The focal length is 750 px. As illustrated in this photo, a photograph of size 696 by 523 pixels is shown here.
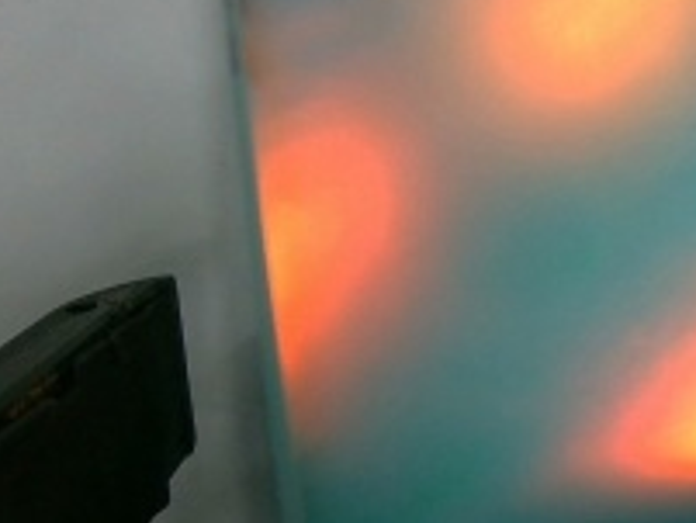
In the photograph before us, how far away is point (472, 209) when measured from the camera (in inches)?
3.97

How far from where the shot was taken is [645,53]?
10.1 centimetres

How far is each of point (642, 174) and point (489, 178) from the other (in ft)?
0.069

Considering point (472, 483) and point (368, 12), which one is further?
point (368, 12)

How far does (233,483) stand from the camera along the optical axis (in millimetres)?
100

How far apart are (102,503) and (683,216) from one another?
0.077 meters

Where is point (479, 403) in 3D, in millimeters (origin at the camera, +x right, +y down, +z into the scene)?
(16, 17, 87)

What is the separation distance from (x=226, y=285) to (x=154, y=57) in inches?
1.39

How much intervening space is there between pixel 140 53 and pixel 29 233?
2.9cm

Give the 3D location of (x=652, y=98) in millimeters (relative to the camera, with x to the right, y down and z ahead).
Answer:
(42, -23, 99)

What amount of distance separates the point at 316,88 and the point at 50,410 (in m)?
0.058

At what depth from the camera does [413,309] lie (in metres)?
0.100

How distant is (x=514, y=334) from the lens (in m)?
0.097

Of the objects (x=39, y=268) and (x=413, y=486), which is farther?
(x=39, y=268)

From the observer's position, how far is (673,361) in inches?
3.58

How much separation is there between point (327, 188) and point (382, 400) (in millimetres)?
32

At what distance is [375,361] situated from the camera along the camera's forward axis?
0.298ft

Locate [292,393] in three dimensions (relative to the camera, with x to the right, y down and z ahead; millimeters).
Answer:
(-6, 16, 95)

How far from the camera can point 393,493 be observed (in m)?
0.085

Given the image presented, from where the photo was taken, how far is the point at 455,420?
0.282ft
